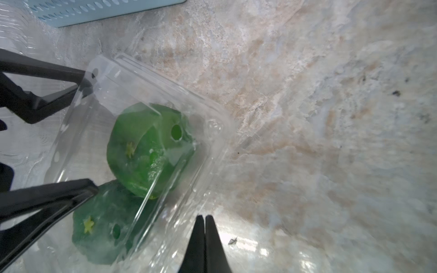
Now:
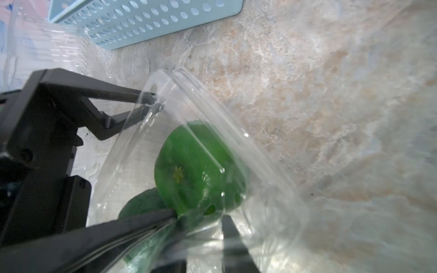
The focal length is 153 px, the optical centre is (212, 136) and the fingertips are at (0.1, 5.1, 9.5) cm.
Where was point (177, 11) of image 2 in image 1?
out of view
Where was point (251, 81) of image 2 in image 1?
[195, 62]
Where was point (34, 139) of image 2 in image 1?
out of view
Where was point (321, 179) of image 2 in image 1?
[244, 140]
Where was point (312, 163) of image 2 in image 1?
[238, 128]
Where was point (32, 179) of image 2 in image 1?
out of view
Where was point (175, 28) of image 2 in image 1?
[127, 9]
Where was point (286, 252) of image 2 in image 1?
[223, 204]
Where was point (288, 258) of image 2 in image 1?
[224, 207]
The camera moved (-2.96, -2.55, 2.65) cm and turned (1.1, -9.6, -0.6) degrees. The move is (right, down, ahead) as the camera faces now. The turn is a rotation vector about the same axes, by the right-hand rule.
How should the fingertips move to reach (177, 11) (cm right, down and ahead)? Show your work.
Match in image 1: out of view, so can't triangulate
Depth by eye ≈ 16.1 cm
Right of the camera ≈ -3.7 cm
Down from the camera ≈ -12.3 cm
Offset = (right, down, depth) - fingertips = (-3.7, -12.3, 16.1) - (0.1, 5.1, 9.5) = (-3.8, -17.4, 6.6) cm
Is that point where the fingertips would close? no
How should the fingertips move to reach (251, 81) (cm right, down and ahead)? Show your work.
Match in image 1: (195, 62)
Lens distortion: small
Corrected for the turn = (195, 62) rotated by (-1.1, 9.6, 0.6) degrees = (222, 66)
Shift in x = 222 - 251 = -29 px
Pixels from centre = 222 - 212 = 10 px
Depth = (focal length · move right - pixels from centre · move ahead) / shift = (153 · (-2.96) - 10 · 2.65) / (-29) = (-452.88 - 26.5) / (-29) = -479.38 / (-29) = 16.5 cm
Right of the camera ≈ 4.2 cm
Down from the camera ≈ -5.6 cm
Offset = (right, down, depth) - fingertips = (4.2, -5.6, 16.5) - (0.1, 5.1, 9.5) = (4.1, -10.7, 7.0) cm
Is that point where the fingertips would close? no
